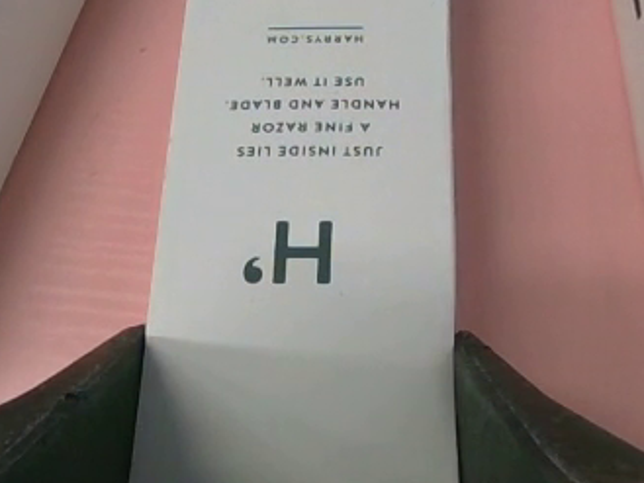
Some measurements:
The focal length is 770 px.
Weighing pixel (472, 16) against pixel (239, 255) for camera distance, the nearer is pixel (239, 255).
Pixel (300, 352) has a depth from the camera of 132 millimeters.
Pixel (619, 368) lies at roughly 160 millimeters from the camera.
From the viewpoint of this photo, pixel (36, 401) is 103 millimeters away.
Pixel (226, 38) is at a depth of 159 millimeters.
